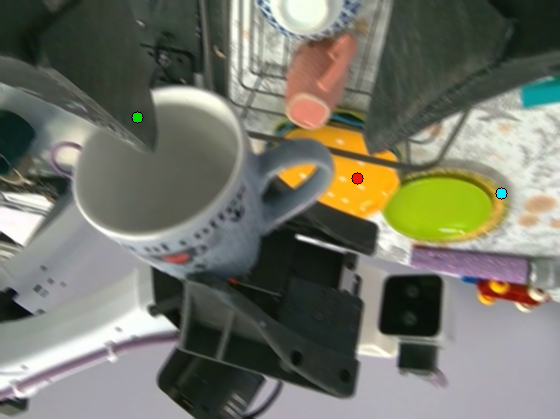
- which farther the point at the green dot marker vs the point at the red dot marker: The point at the red dot marker.
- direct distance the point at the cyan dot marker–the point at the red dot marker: 7.7 inches.
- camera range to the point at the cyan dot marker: 23.1 inches.
